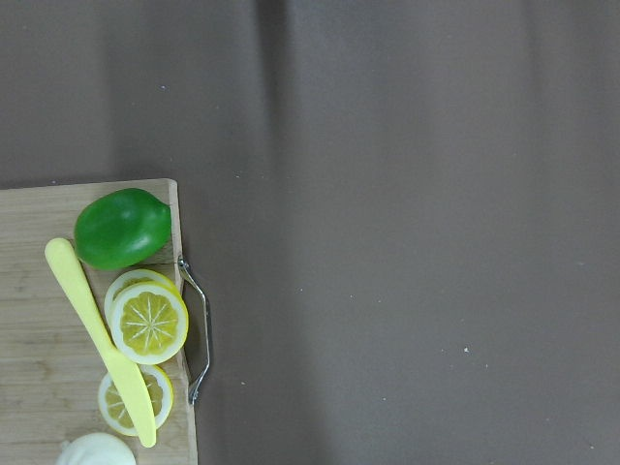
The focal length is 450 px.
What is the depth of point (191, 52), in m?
0.350
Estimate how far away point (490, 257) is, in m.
0.343
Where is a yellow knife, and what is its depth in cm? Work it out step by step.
Pixel: (63, 262)
Edge pixels: (53, 239), (155, 435)
Apparent size = sqrt((155 - 53)^2 + (435 - 239)^2) = 221 px
Physical size: about 16.7 cm
Depth = focal length * physical size / apparent size = 450 * 16.7 / 221 = 34.0 cm
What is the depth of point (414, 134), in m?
0.342
